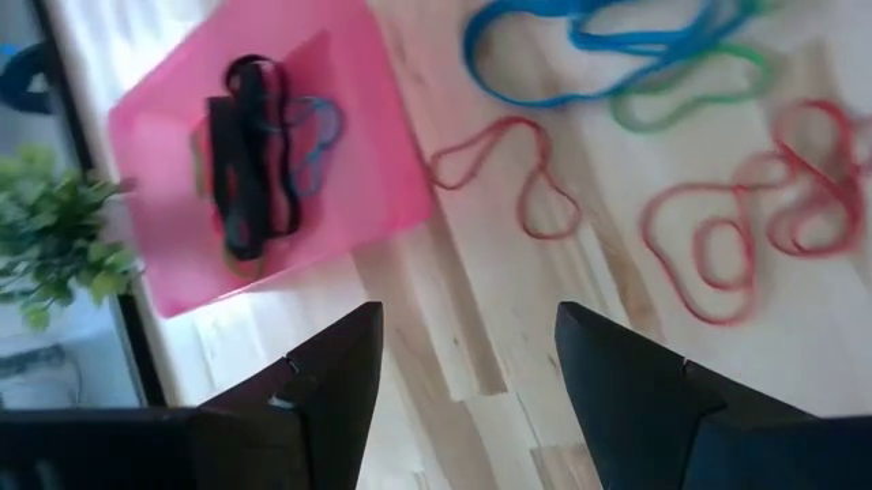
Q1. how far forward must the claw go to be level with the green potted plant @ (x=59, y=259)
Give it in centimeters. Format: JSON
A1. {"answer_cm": 24.5}

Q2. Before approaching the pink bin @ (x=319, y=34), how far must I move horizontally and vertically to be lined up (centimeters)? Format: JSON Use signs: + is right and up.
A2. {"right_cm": -10.3, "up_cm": 9.5}

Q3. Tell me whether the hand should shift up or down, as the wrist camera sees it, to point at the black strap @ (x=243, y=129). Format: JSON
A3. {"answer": "up"}

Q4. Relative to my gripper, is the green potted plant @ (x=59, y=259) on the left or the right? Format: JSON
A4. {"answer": "left"}

